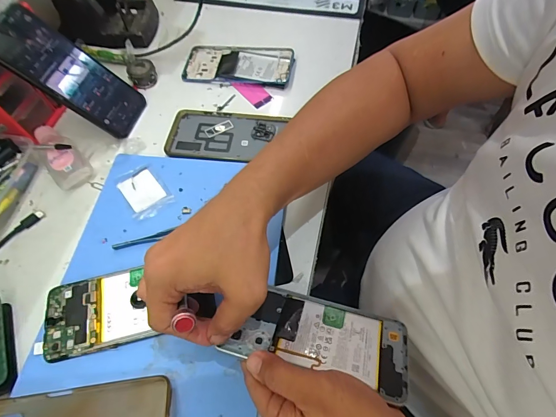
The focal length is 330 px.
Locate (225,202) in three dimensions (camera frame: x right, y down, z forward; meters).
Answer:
(-0.041, -0.004, 0.259)

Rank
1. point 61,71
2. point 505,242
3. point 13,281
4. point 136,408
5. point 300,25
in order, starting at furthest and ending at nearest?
1. point 300,25
2. point 61,71
3. point 13,281
4. point 136,408
5. point 505,242

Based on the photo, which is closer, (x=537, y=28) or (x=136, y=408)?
(x=537, y=28)

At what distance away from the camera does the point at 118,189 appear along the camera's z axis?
40.2 cm

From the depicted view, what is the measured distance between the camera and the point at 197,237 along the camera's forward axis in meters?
0.243

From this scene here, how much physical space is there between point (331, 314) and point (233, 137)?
0.852 feet

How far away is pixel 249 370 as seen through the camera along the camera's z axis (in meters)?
0.265

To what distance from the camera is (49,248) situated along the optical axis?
38.5 cm

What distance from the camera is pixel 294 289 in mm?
341

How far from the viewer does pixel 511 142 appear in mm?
236

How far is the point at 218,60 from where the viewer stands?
520 mm

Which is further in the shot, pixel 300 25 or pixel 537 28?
pixel 300 25

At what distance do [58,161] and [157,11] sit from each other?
0.348 m

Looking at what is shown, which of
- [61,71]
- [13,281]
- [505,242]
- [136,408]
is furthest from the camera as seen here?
[61,71]

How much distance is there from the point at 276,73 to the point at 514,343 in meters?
0.433

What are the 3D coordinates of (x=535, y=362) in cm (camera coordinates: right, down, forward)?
(14.6, 8.8, 18.0)

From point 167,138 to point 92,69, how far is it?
5.12 inches

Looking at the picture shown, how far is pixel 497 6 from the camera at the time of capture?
255 millimetres

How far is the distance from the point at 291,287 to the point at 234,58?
37.1 cm

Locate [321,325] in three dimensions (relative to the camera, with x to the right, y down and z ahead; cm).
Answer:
(4.0, 10.6, 29.6)

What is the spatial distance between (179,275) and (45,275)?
23.1 centimetres

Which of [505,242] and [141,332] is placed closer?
[505,242]

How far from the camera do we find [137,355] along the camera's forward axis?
0.316m
